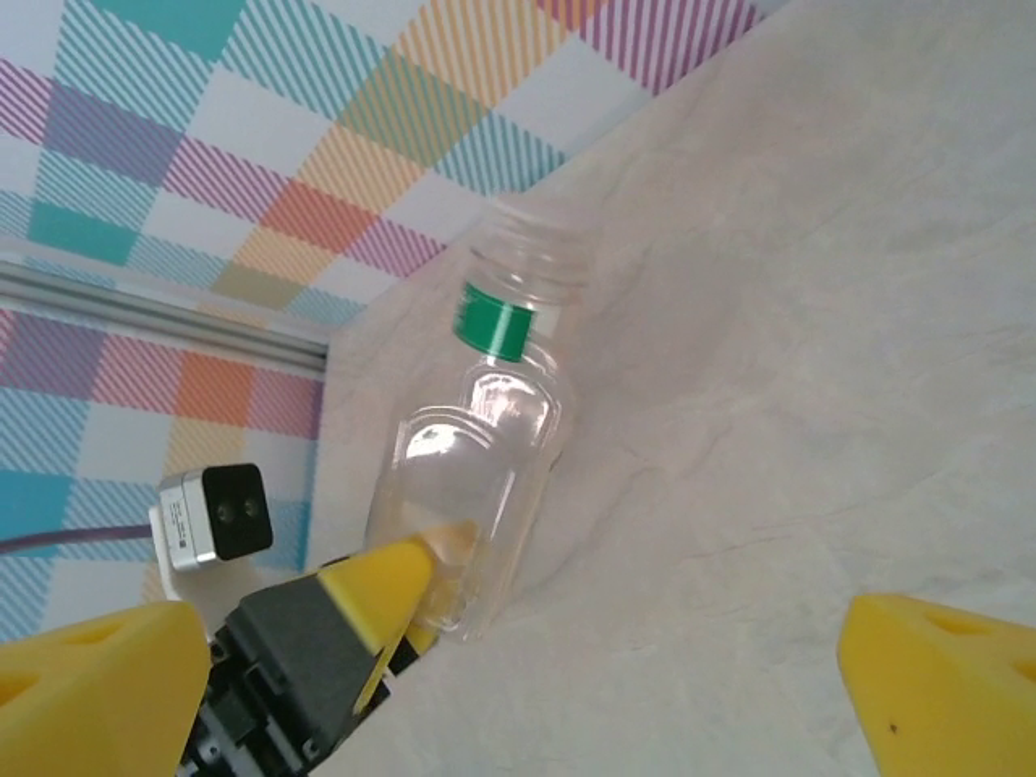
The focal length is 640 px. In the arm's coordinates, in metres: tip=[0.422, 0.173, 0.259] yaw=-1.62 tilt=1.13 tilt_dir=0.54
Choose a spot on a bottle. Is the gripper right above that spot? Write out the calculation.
Bottle: pixel (479, 433)
Where the gripper would land: (1017, 641)
Error right in the image ~ -0.099 m
Error up in the image ~ 0.070 m
Image right, in the arm's axes = (cos(yaw), sin(yaw)) = (cos(-1.62), sin(-1.62)) = (-0.049, -0.999)
Image up, in the arm's axes = (-sin(yaw), cos(yaw)) = (0.999, -0.049)
Move = error right * image right + error up * image up = -0.099 * (-0.049, -0.999) + 0.070 * (0.999, -0.049) = (0.075, 0.095) m
Target = tip + move = (0.422, 0.173) + (0.075, 0.095) = (0.497, 0.268) m
Length of the move = sqrt(0.075**2 + 0.095**2) = 0.121 m
Lined up (within 0.02 m)? 0.121 >= 0.02, so no
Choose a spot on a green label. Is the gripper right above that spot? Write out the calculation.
Green label: pixel (491, 324)
Where the gripper would land: (1017, 641)
Error right in the image ~ -0.065 m
Error up in the image ~ 0.093 m
Image right, in the arm's axes = (cos(yaw), sin(yaw)) = (cos(-1.62), sin(-1.62)) = (-0.049, -0.999)
Image up, in the arm's axes = (-sin(yaw), cos(yaw)) = (0.999, -0.049)
Move = error right * image right + error up * image up = -0.065 * (-0.049, -0.999) + 0.093 * (0.999, -0.049) = (0.096, 0.060) m
Target = tip + move = (0.422, 0.173) + (0.096, 0.060) = (0.518, 0.233) m
Length of the move = sqrt(0.096**2 + 0.060**2) = 0.113 m
Lined up (within 0.02 m)? 0.113 >= 0.02, so no
